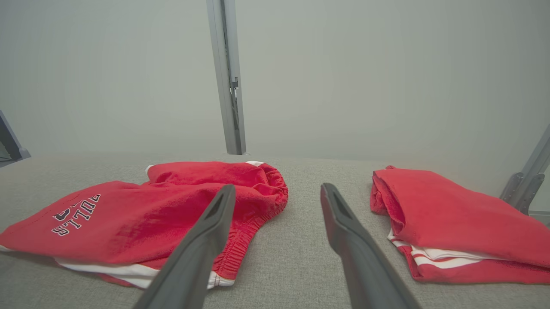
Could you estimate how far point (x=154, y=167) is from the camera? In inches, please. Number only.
11.8

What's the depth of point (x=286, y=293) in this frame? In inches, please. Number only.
7.5

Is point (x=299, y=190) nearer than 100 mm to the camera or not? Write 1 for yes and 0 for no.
0

